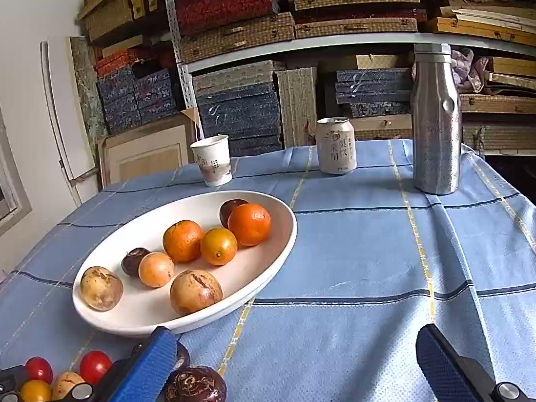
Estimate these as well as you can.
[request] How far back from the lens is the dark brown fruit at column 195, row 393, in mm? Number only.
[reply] 164
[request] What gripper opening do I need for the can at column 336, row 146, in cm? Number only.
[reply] 6.4
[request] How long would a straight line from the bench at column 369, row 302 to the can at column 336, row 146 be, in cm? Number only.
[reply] 30.2
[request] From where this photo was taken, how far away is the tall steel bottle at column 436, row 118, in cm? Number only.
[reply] 33.9
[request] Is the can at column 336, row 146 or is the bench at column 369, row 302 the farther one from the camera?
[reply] can
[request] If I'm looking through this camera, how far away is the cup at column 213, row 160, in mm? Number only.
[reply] 513
